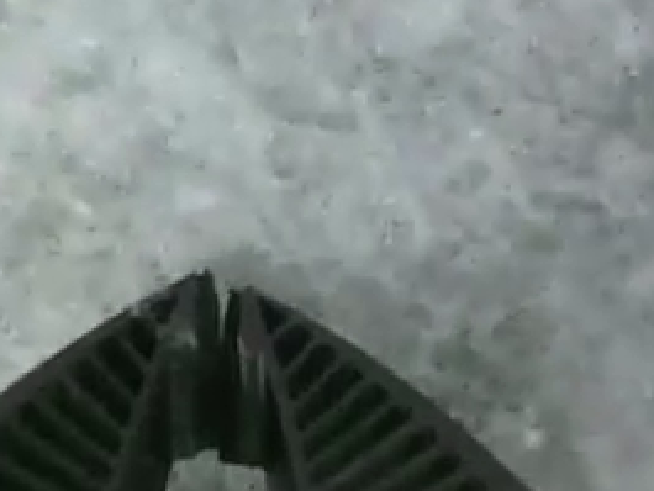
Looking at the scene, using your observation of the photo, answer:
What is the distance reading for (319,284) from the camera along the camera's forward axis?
0.136m

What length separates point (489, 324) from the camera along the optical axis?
14.0 cm

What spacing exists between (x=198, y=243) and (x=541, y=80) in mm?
47

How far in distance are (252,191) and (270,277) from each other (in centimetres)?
1.1

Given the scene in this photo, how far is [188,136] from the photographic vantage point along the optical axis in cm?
13.1

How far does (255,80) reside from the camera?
132mm

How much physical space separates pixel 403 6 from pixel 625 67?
0.030 m

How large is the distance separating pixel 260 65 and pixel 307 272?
0.084ft

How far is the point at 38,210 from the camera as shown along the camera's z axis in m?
0.129

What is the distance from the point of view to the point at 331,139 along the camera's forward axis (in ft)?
0.440

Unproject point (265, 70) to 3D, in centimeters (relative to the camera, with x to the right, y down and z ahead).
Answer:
(-0.7, -2.1, 13.2)

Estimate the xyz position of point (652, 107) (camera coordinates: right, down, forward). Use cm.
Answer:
(4.2, -1.8, 14.2)

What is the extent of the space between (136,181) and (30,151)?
13 millimetres

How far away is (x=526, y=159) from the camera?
13.9 centimetres

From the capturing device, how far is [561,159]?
14.0 cm

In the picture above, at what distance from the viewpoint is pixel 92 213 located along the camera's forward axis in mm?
130

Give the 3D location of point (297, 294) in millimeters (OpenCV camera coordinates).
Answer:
(-4, 6, 135)
